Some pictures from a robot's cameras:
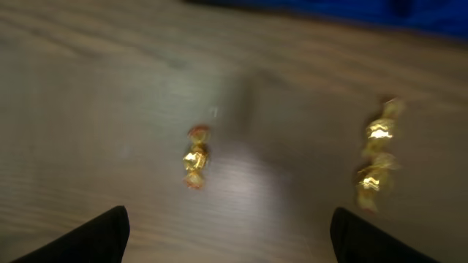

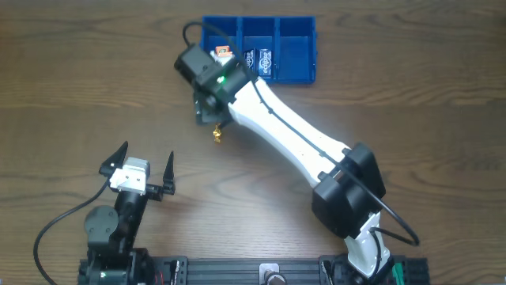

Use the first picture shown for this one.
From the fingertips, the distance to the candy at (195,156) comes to 131 millimeters.
